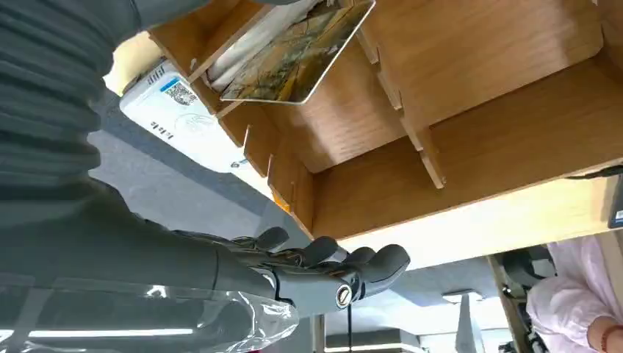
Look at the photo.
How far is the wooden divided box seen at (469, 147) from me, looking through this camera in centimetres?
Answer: 20.0 cm
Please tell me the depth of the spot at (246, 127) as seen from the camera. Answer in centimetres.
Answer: 21.9 cm
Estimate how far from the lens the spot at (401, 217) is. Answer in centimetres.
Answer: 20.7 cm
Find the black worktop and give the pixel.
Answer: no black worktop in view
